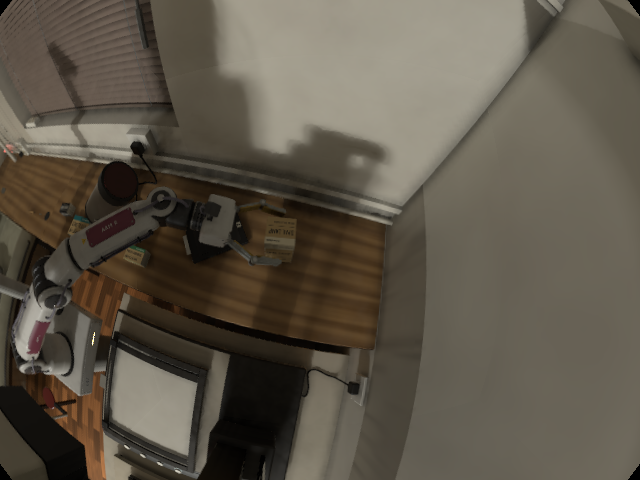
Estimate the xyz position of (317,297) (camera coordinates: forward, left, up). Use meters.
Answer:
(0.607, 0.007, -0.151)

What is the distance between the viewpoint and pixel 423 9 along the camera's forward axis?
0.627ft

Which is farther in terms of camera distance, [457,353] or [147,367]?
[147,367]

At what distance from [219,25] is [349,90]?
25.9 cm

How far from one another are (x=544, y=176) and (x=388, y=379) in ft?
1.603

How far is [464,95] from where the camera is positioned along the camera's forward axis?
0.300m

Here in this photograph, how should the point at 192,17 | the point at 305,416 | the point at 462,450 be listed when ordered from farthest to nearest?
the point at 305,416, the point at 192,17, the point at 462,450

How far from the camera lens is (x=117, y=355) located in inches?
19.96

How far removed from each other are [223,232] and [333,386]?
0.619 m

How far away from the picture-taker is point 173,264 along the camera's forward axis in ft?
1.845

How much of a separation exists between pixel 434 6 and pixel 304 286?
65.2cm

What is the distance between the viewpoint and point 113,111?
18.38 inches

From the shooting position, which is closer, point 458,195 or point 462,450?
point 462,450

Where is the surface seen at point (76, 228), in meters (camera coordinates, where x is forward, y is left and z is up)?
(0.503, 0.848, 0.040)

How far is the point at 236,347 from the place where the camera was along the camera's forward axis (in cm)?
69.2

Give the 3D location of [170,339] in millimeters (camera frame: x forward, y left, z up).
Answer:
(594, 473, -315)

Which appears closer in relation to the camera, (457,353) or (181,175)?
(457,353)

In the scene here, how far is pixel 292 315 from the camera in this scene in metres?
0.577

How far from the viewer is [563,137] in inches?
5.94

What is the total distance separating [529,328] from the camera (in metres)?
0.176

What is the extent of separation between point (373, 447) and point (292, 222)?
57.2 cm

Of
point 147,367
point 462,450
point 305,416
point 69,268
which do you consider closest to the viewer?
point 462,450

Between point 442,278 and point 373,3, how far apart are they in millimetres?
460
